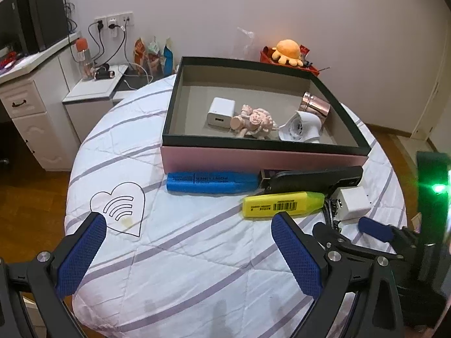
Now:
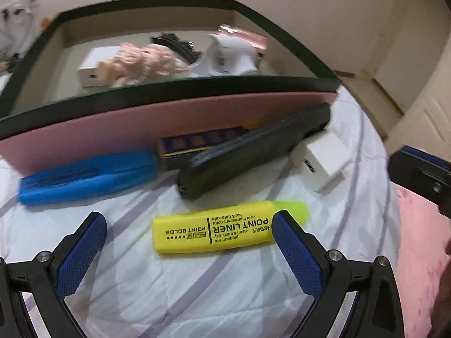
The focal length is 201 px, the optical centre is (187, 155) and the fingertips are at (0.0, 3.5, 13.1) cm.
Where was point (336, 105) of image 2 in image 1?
[370, 165]
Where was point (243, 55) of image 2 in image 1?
[313, 127]
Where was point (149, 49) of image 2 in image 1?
[259, 113]
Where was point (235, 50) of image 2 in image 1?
[309, 123]
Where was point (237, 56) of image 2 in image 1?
[310, 127]
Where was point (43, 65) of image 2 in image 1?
[179, 99]
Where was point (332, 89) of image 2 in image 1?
[364, 155]
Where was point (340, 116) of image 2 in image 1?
[371, 174]
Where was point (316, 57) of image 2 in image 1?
[359, 130]
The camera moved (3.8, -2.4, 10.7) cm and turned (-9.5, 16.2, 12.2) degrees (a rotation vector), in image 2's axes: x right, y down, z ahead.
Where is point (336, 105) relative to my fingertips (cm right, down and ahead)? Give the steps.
In image 1: (370, 165)
Lens distortion: too large to triangulate
Estimated depth ≈ 20.7 cm
Right of the camera ≈ 20.0 cm
Down from the camera ≈ -6.7 cm
Offset = (right, down, depth) - fingertips = (20.0, -6.7, 20.7) - (0.0, 3.5, 13.1) = (20.0, -10.2, 7.6) cm
Would closing now pinch that exact spot? no
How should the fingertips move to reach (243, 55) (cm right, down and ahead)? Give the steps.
In image 1: (313, 127)
Lens distortion: too large to triangulate
Estimated depth ≈ 15.0 cm
Right of the camera ≈ 4.8 cm
Down from the camera ≈ -8.5 cm
Offset = (right, down, depth) - fingertips = (4.8, -8.5, 15.0) - (0.0, 3.5, 13.1) = (4.8, -12.0, 1.9) cm
Would closing now pinch that exact spot? no
